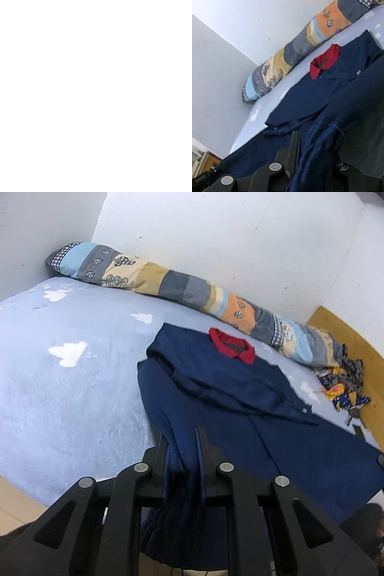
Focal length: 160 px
1. Answer this for the image: pixel [220, 50] closer to the camera than pixel [366, 188]?
No
2. Who is nearer to the camera, pixel [230, 177] or pixel [243, 60]?
Pixel [230, 177]
3. Work out how far pixel [366, 188] is from pixel [243, 60]. Give it in centimeters.
172.9 cm
4. Please tell me the depth of pixel [268, 93] as seen from the camera. Give it in centimeters.
121.2 cm
5. Tell me the distance from the camera to pixel [200, 99]. Give it in centimeters.
115.9 cm
6. Is pixel [261, 77] nearer than 260 cm to the camera or not?
Yes
7. Estimate the real-world distance between pixel [261, 77] and pixel [268, 93]. Give it in centimeters.
13.7 cm
